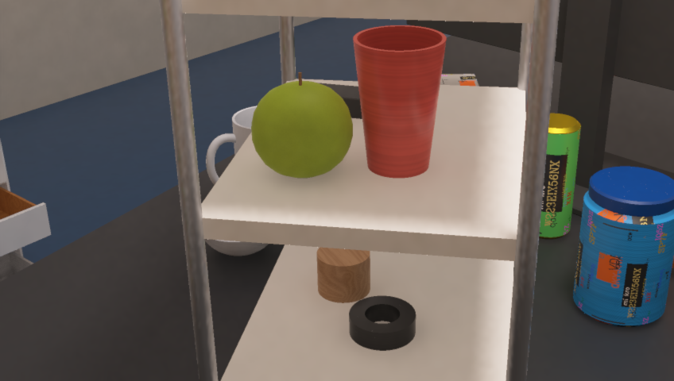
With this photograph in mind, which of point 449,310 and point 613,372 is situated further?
point 449,310

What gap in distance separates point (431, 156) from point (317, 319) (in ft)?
0.655

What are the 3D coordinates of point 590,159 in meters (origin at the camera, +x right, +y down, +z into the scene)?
(0.306, -0.038, 1.096)

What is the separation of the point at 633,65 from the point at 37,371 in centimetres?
71.9

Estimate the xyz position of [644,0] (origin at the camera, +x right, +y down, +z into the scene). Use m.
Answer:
(0.342, -0.211, 1.009)

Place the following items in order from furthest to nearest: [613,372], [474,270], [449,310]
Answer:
[474,270] > [449,310] > [613,372]

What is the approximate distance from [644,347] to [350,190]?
13.07 inches

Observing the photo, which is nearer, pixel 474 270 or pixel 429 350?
pixel 429 350

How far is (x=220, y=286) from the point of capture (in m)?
0.945

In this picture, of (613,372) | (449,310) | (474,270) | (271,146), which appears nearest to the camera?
(271,146)

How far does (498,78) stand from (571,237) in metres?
0.553

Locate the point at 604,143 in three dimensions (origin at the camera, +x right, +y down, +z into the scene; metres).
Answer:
(0.324, -0.057, 1.102)

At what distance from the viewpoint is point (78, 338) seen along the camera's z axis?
86.5 centimetres

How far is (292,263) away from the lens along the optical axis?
3.110 ft

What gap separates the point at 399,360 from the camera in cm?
79.4

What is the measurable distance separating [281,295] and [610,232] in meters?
0.316

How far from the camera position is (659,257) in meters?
0.828

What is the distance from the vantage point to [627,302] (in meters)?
0.845

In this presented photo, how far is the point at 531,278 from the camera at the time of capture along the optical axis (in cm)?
63.9

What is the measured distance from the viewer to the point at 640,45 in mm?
1031

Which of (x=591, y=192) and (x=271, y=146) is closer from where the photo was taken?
(x=271, y=146)

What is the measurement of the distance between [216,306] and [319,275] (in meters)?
0.113

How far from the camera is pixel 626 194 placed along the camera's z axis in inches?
32.22
